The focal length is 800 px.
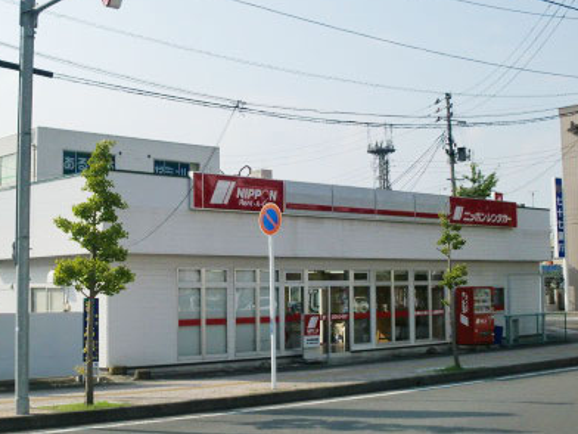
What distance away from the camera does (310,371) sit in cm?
1930

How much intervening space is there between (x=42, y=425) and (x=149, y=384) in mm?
5204

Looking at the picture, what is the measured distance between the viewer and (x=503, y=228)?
96.0 feet

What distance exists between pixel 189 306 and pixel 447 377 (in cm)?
657

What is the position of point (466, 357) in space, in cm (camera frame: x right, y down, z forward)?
(497, 396, 2303)

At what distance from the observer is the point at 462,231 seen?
27788 millimetres

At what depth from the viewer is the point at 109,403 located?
13.1 meters

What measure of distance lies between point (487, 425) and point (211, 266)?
10584 mm

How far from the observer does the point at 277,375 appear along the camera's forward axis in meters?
18.2

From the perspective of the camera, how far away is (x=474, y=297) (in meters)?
25.7

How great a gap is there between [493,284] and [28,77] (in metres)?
21.4

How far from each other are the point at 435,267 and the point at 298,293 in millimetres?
6207

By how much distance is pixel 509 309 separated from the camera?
3029 centimetres

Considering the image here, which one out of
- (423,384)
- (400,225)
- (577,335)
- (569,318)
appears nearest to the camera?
(423,384)

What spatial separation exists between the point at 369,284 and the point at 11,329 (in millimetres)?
11821

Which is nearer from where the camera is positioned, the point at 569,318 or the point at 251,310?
the point at 251,310

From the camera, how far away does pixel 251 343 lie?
21.6 metres

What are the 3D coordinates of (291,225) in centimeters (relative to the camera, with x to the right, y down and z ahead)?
(5, 23, 2240)

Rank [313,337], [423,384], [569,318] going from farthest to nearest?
[569,318], [313,337], [423,384]

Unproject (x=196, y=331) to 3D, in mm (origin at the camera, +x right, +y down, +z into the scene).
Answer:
(-2369, 2934, 20434)

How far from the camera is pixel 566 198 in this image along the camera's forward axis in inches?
2265

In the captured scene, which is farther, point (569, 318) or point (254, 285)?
point (569, 318)
